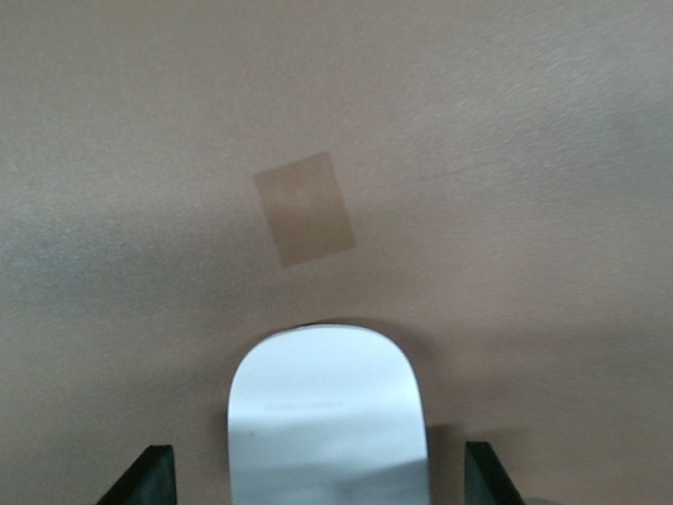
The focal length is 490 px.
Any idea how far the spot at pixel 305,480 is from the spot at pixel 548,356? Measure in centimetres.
8.5 centimetres
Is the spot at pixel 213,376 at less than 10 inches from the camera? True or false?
true
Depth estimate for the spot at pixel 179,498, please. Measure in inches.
6.5 inches
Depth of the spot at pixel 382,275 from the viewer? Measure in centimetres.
15.2 centimetres
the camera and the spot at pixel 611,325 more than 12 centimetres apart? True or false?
true
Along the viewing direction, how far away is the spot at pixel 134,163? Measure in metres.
0.153 metres
